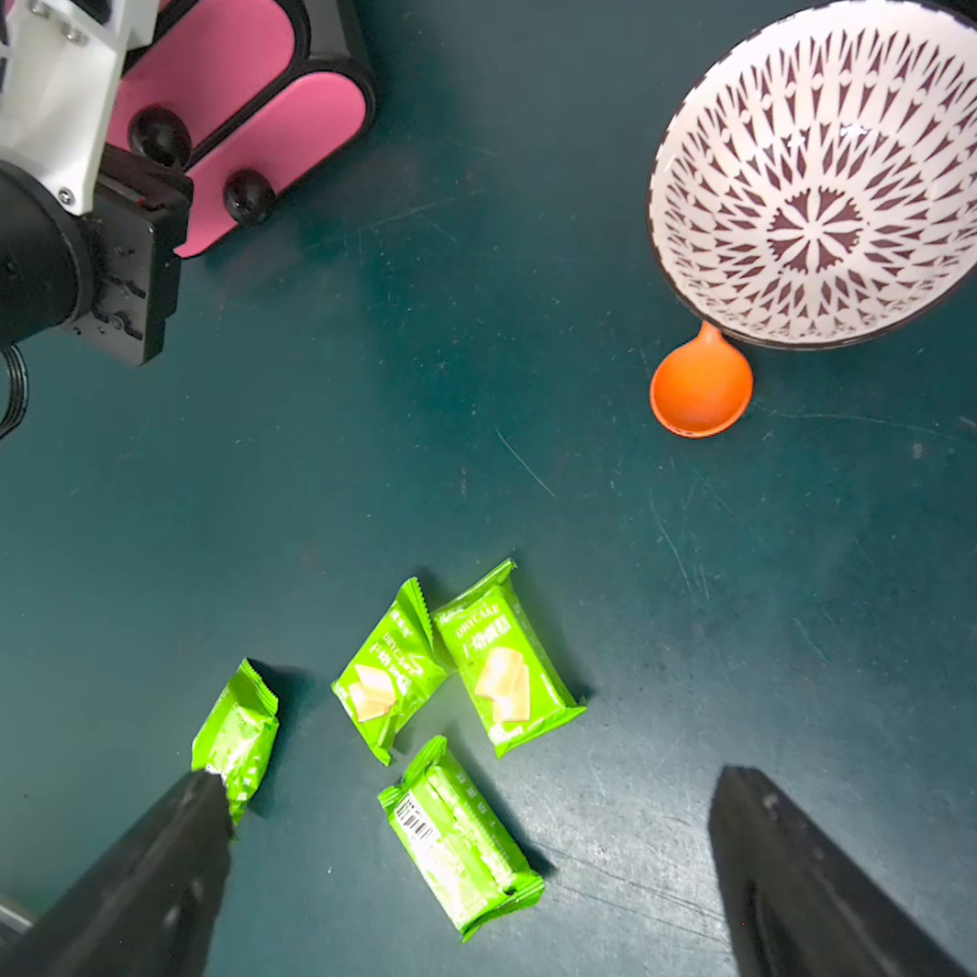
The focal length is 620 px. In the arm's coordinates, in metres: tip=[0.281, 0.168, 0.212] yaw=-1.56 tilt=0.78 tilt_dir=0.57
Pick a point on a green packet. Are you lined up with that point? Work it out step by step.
Green packet: pixel (471, 863)
Spot straight below the gripper: (669, 663)
Offset right in the picture ≈ -0.092 m
Offset up in the picture ≈ -0.090 m
Picture right, in the arm's axes = (cos(yaw), sin(yaw)) = (cos(-1.56), sin(-1.56)) = (0.011, -1.000)
Picture up, in the arm's axes = (-sin(yaw), cos(yaw)) = (1.000, 0.011)
Move = offset right · picture right + offset up · picture up = -0.092 · (0.011, -1.000) + (-0.090) · (1.000, 0.011) = (-0.091, 0.091) m
Goal = tip + move = (0.281, 0.168) + (-0.091, 0.091) = (0.190, 0.259) m
Distance to move = √((-0.091)² + 0.091²) = 0.129 m
Lined up (within 0.02 m)? 0.129 ≥ 0.02, so no
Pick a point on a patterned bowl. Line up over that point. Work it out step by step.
Patterned bowl: pixel (838, 164)
Spot straight below the gripper: (669, 663)
Offset right in the picture ≈ 0.077 m
Offset up in the picture ≈ 0.182 m
Picture right, in the arm's axes = (cos(yaw), sin(yaw)) = (cos(-1.56), sin(-1.56)) = (0.011, -1.000)
Picture up, in the arm's axes = (-sin(yaw), cos(yaw)) = (1.000, 0.011)
Move = offset right · picture right + offset up · picture up = 0.077 · (0.011, -1.000) + 0.182 · (1.000, 0.011) = (0.183, -0.075) m
Goal = tip + move = (0.281, 0.168) + (0.183, -0.075) = (0.464, 0.093) m
Distance to move = √(0.183² + (-0.075)²) = 0.198 m
Lined up to begin with (within 0.02 m)? 0.198 ≥ 0.02, so no
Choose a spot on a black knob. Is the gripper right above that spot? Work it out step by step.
Black knob: pixel (251, 198)
Spot straight below the gripper: (669, 663)
Offset right in the picture ≈ -0.218 m
Offset up in the picture ≈ 0.242 m
Picture right, in the arm's axes = (cos(yaw), sin(yaw)) = (cos(-1.56), sin(-1.56)) = (0.011, -1.000)
Picture up, in the arm's axes = (-sin(yaw), cos(yaw)) = (1.000, 0.011)
Move = offset right · picture right + offset up · picture up = -0.218 · (0.011, -1.000) + 0.242 · (1.000, 0.011) = (0.240, 0.221) m
Goal = tip + move = (0.281, 0.168) + (0.240, 0.221) = (0.521, 0.389) m
Distance to move = √(0.240² + 0.221²) = 0.326 m
Lined up (within 0.02 m)? 0.326 ≥ 0.02, so no
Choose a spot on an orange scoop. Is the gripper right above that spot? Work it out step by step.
Orange scoop: pixel (704, 371)
Spot straight below the gripper: (669, 663)
Offset right in the picture ≈ 0.022 m
Offset up in the picture ≈ 0.120 m
Picture right, in the arm's axes = (cos(yaw), sin(yaw)) = (cos(-1.56), sin(-1.56)) = (0.011, -1.000)
Picture up, in the arm's axes = (-sin(yaw), cos(yaw)) = (1.000, 0.011)
Move = offset right · picture right + offset up · picture up = 0.022 · (0.011, -1.000) + 0.120 · (1.000, 0.011) = (0.120, -0.021) m
Goal = tip + move = (0.281, 0.168) + (0.120, -0.021) = (0.401, 0.147) m
Distance to move = √(0.120² + (-0.021)²) = 0.122 m
Lined up (within 0.02 m)? 0.122 ≥ 0.02, so no
